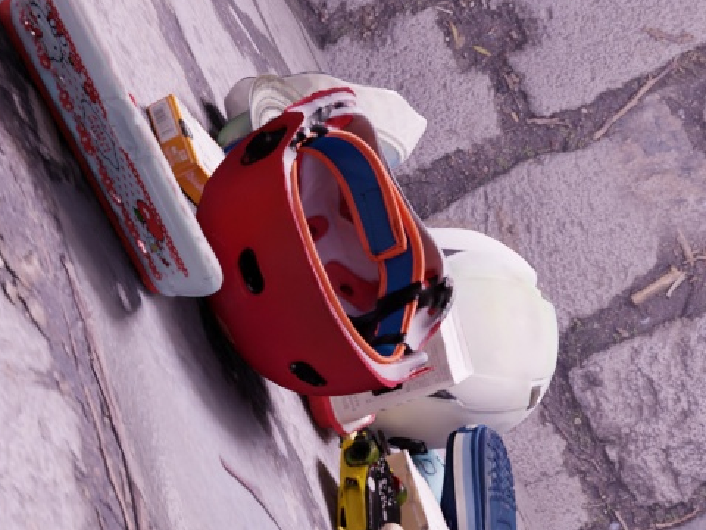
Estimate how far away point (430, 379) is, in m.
1.08
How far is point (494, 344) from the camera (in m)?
1.22
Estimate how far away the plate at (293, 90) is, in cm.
137.1
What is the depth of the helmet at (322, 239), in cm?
95.4
